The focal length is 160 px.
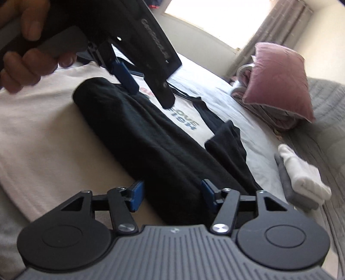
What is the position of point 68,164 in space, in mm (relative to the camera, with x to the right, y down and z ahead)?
(-99, 21, 127)

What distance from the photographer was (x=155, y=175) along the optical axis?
14.5 cm

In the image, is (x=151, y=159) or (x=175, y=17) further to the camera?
(x=175, y=17)

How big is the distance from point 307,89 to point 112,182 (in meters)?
0.931

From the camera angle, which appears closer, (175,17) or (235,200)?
(235,200)

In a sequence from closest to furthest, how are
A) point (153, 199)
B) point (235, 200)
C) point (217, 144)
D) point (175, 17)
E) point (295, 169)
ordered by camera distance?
point (235, 200)
point (153, 199)
point (217, 144)
point (295, 169)
point (175, 17)

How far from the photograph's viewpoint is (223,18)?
191.4 centimetres

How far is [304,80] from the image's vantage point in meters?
0.608

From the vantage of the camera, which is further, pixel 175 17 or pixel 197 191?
pixel 175 17

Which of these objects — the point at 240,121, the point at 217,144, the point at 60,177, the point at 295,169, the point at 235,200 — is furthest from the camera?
the point at 240,121

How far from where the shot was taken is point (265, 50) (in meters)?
0.789

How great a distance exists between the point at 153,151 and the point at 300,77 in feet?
2.976

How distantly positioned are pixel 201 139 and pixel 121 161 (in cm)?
17.1

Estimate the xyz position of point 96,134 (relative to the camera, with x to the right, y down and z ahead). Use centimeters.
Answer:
(-9.1, -1.0, 17.3)

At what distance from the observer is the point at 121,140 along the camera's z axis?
0.521 feet

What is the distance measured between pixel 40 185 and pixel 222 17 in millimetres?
2899

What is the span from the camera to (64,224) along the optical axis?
5.0 cm

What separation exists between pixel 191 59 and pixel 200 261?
8.659 feet

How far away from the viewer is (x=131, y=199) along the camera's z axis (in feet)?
0.296

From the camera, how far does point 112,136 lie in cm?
16.1

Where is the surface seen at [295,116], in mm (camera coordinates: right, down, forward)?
(716, -158, 738)

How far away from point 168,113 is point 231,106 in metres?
0.462

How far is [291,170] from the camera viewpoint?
1.086 ft
